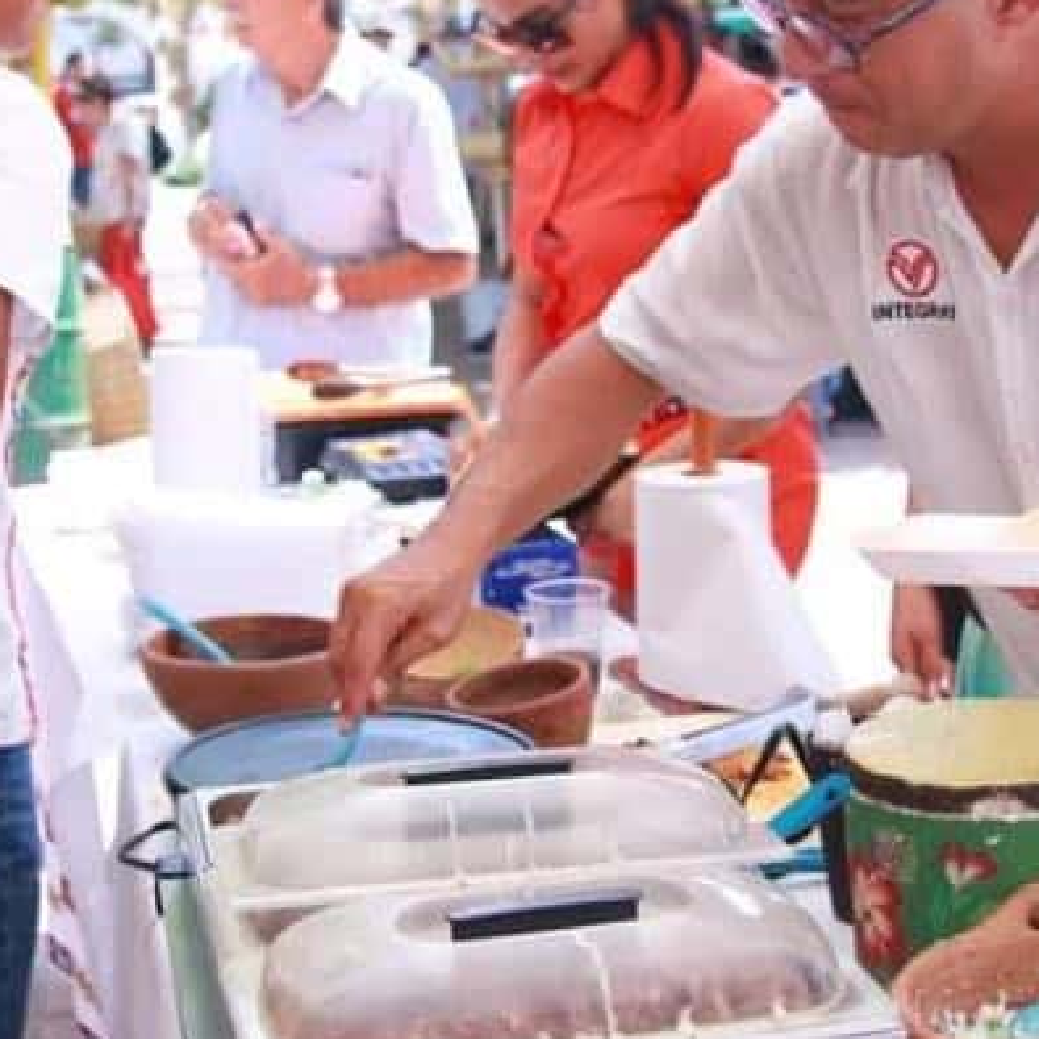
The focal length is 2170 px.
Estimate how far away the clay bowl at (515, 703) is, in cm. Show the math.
Edge pixels: (447, 700), (596, 700)
Actual size parallel to the image plane ≈ 13.1 cm
Apparent size = 596 − 447 = 149 px
Distance from the camera = focal length × actual size / apparent size = 2170 × 13.1 / 149 = 190.8 cm
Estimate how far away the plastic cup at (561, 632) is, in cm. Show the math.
Edge pixels: (596, 579), (596, 678)
Actual size parallel to the image plane ≈ 10.4 cm
Apparent size = 678 − 579 = 99 px
Distance from the camera = focal length × actual size / apparent size = 2170 × 10.4 / 99 = 228.0 cm
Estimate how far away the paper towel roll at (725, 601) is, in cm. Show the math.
Edge pixels: (733, 460), (733, 709)
Actual size parallel to the image plane ≈ 25.0 cm
Apparent size = 709 − 460 = 249 px
Distance from the camera = focal length × actual size / apparent size = 2170 × 25.0 / 249 = 217.9 cm
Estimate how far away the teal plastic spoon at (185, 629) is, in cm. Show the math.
Edge pixels: (138, 596), (230, 663)
Actual size parallel to the image plane ≈ 11.2 cm
Apparent size = √((230 − 138)² + (663 − 596)²) = 114 px
Distance from the camera = focal length × actual size / apparent size = 2170 × 11.2 / 114 = 213.2 cm
